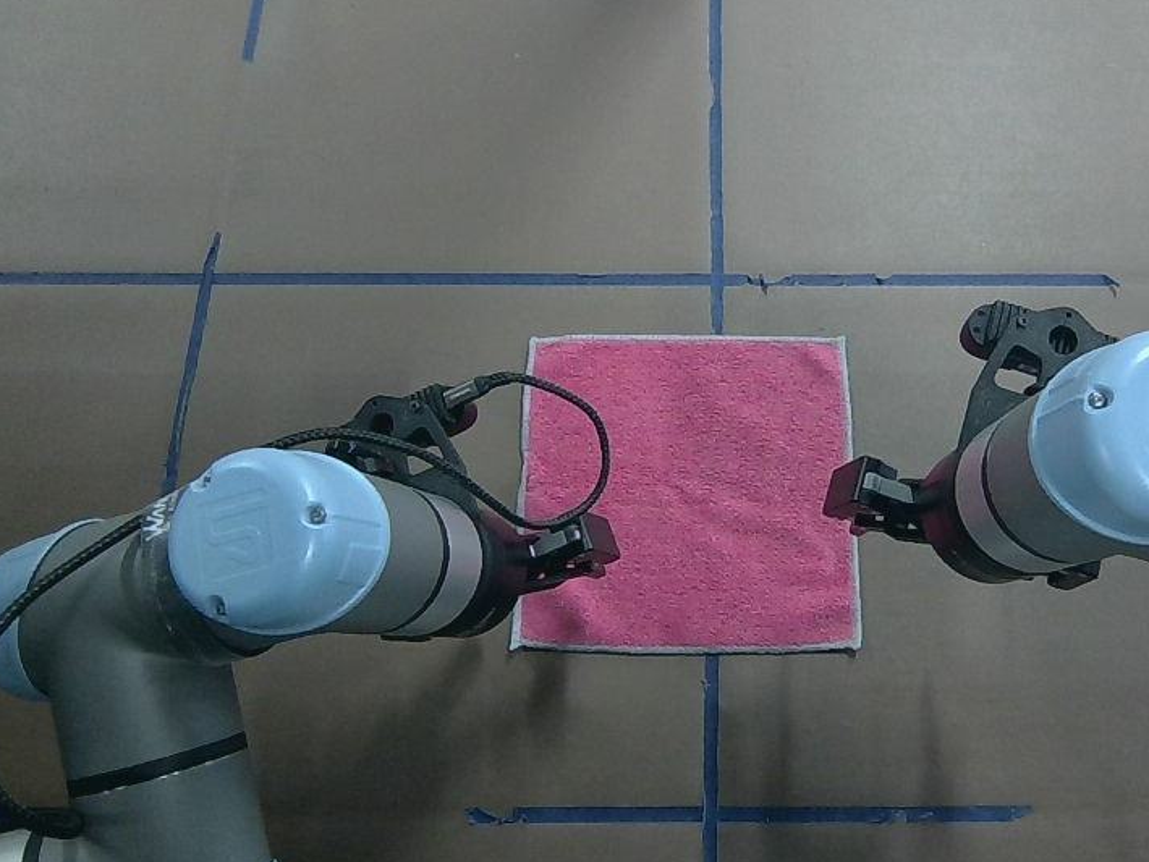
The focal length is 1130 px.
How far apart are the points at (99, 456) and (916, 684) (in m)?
0.62
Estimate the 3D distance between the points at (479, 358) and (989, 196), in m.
0.43
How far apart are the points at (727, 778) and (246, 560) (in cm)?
40.8
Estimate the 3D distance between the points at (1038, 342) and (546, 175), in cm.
50.4
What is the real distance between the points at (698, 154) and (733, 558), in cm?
34.4
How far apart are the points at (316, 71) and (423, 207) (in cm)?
16.6
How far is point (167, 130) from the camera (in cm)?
93.8
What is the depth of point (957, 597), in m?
0.81
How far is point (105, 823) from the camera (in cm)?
48.0
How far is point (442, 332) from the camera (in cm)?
88.5
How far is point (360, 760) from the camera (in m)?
0.76
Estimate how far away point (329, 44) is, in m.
0.97
